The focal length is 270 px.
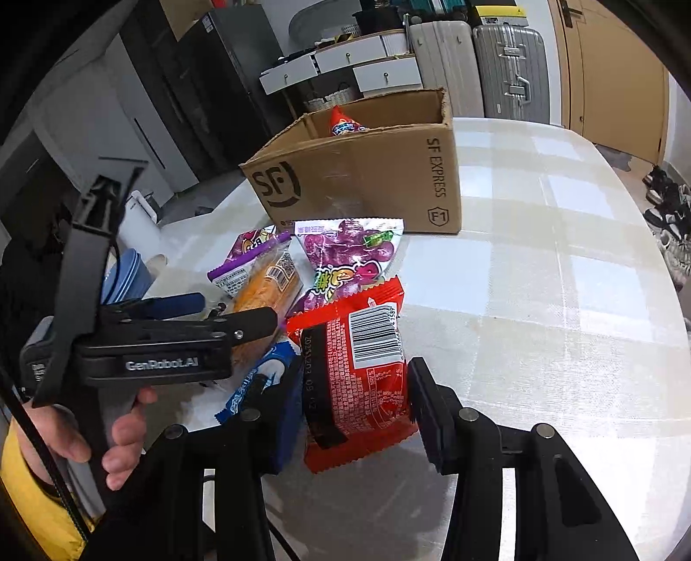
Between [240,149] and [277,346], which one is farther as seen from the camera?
[240,149]

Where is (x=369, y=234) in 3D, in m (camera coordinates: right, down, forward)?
(0.018, -0.035, 0.199)

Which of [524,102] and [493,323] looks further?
[524,102]

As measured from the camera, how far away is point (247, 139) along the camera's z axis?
1.674 m

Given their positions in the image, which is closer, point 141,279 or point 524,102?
point 141,279

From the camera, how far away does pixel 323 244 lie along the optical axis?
195 millimetres

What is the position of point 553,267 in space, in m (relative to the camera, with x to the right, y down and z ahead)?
(0.156, -0.012, 0.156)

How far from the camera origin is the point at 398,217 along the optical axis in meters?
0.215

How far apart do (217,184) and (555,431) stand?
103.63 inches

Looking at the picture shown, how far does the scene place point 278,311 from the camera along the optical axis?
18.5 centimetres

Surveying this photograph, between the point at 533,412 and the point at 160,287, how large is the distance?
0.443 m

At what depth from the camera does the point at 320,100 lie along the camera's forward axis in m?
1.279

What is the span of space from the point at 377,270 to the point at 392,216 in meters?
0.061

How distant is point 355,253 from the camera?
0.634 feet

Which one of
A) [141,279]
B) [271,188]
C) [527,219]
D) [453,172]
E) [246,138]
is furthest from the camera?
[246,138]

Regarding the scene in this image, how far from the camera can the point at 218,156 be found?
1.996 meters

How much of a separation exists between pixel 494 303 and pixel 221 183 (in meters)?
2.516

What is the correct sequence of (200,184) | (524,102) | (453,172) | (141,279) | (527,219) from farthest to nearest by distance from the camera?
1. (200,184)
2. (524,102)
3. (141,279)
4. (527,219)
5. (453,172)

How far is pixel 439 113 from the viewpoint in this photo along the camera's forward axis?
9.60 inches

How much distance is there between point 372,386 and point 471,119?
52.3cm

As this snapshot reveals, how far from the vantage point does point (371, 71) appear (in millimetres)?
1057

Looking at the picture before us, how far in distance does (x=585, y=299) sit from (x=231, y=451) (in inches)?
8.44

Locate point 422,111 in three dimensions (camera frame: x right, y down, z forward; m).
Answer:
(0.084, -0.195, 0.251)
